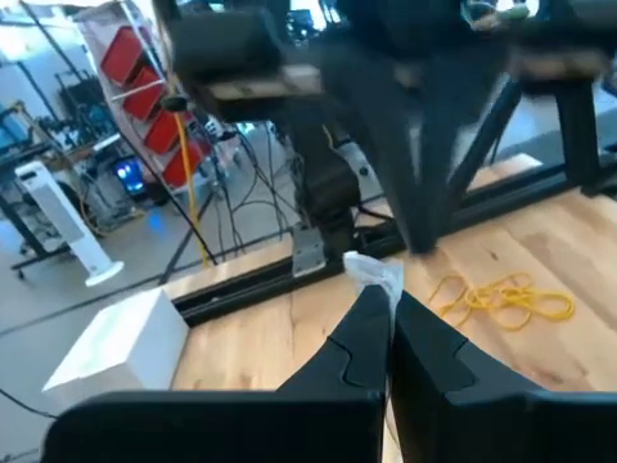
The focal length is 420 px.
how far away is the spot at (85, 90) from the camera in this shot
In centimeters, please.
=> Close to 415 centimeters.
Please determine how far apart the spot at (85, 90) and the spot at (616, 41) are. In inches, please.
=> I get 186 inches.
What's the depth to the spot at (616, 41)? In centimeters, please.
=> The depth is 15 centimeters.
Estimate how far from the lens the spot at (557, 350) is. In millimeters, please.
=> 349 millimeters, roughly.
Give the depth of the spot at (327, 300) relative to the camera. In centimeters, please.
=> 56 centimeters, roughly.
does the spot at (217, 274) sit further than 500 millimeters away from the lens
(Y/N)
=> Y
